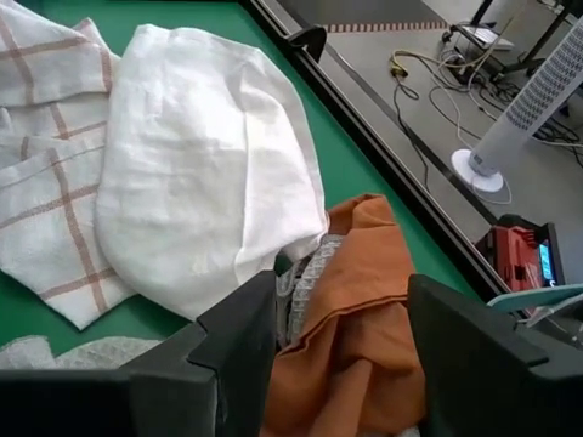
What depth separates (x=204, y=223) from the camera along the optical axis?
27.5 cm

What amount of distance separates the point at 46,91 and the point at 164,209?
0.143 metres

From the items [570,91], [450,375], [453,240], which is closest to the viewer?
[450,375]

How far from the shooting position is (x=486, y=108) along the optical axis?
2.586 m

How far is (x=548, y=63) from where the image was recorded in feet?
5.286

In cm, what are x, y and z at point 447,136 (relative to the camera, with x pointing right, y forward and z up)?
(90.4, 223.5, 47.4)

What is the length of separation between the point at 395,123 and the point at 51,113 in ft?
6.733

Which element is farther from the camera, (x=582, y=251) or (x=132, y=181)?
(x=582, y=251)

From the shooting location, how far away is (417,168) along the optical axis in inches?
77.76

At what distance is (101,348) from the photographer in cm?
25.7

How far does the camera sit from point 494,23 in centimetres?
336.3

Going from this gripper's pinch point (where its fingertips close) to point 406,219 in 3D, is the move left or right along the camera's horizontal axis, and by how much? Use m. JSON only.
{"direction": "right", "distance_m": 0.113}

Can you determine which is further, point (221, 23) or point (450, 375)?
point (221, 23)

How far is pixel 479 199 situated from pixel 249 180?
1945 mm

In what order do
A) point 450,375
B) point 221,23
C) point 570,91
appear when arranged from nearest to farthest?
point 450,375 < point 221,23 < point 570,91

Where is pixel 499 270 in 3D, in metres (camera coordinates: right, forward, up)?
(0.634, 1.165, -0.157)

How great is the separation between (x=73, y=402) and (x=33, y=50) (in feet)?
1.196

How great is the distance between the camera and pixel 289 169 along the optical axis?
29.8cm

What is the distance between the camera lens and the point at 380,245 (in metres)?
0.270

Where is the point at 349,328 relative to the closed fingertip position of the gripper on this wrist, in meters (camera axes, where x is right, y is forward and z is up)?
(0.019, 0.126, -0.047)

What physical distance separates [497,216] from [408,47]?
1549mm

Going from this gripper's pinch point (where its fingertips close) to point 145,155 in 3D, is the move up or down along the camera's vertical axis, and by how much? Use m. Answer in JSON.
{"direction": "up", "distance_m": 0.065}

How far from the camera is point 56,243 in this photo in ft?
0.925

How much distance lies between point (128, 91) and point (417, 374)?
0.290m

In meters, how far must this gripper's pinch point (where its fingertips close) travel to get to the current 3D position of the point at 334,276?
0.136

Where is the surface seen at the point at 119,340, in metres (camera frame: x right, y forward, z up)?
(-0.112, 0.261, -0.080)

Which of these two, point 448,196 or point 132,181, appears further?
point 448,196
